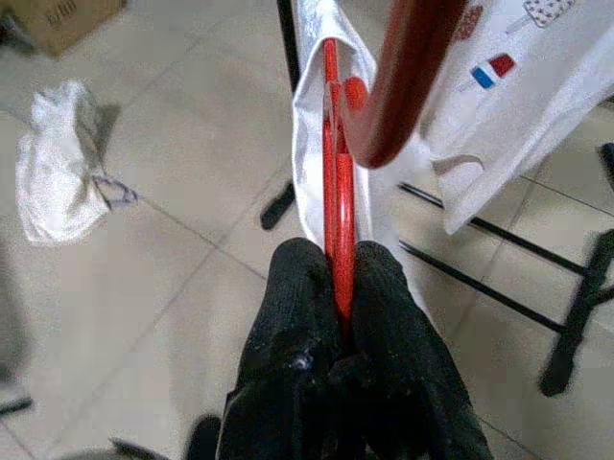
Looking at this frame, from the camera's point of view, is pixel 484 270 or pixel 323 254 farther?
pixel 484 270

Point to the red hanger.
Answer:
(333, 206)

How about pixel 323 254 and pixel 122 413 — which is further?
pixel 122 413

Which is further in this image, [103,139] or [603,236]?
[103,139]

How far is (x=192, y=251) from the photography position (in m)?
0.892

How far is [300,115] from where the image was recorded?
0.153 meters

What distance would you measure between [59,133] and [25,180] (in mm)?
148

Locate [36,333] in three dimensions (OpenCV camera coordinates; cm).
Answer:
(-60.3, 23.8, 84.6)

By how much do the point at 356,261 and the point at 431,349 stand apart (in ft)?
0.088

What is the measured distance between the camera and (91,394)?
2.527 ft

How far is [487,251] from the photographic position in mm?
820

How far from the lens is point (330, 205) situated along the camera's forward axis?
0.100 m

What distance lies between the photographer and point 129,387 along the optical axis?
2.512 ft

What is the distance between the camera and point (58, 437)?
2.440 ft

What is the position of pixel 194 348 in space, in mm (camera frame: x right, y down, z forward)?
(-236, 252, 791)

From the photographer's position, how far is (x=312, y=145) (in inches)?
5.94

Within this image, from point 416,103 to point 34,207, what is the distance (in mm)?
1128
